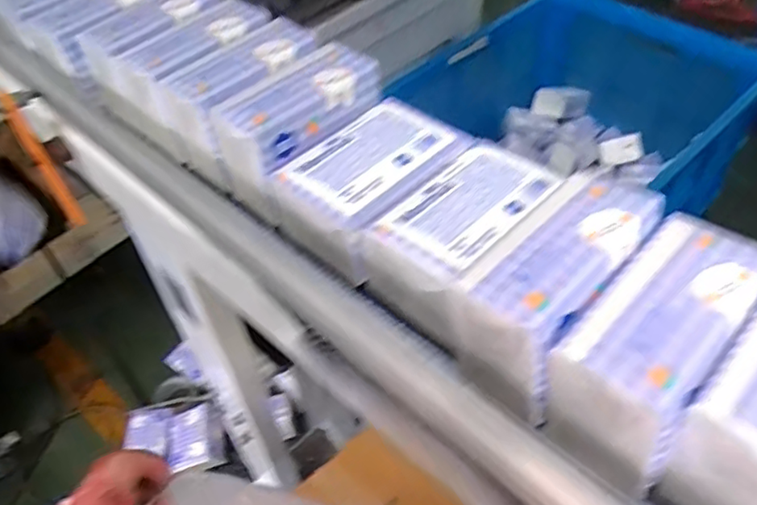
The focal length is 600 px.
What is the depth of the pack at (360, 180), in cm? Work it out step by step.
Opposite edges: (418, 110), (307, 249)
Real span ~ 12.9 cm
Span in the image = sqrt((418 - 307)**2 + (249 - 110)**2) = 178 px
Depth = focal length * real span / span in the image = 600 * 12.9 / 178 = 43.5 cm
